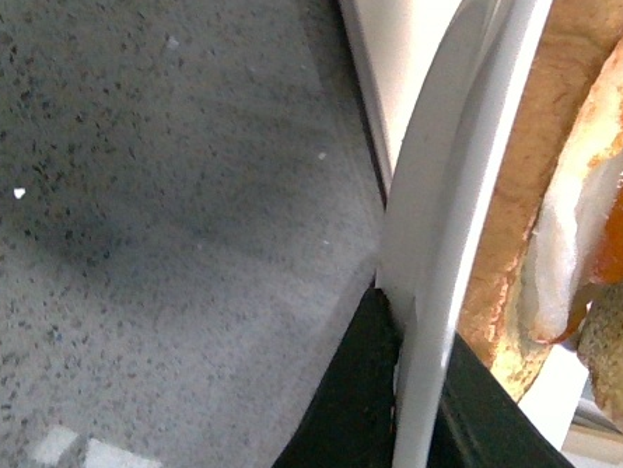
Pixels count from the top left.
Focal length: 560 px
The distance from the camera to pixel (118, 383) comes out to 19 cm.
The distance from the camera to pixel (622, 2) is 9 cm.
Pixel (609, 234) lies at roughly 13 cm from the camera.
The distance from the camera to pixel (333, 30) comes out to 24 cm.
In this image, the depth of pixel (339, 210) is roughly 31 cm.
Comparing how far pixel (483, 104) and pixel (273, 300) are from the camera, the nearer is pixel (483, 104).
The direct distance between pixel (333, 30) and pixel (483, 104) works out to 19 cm.
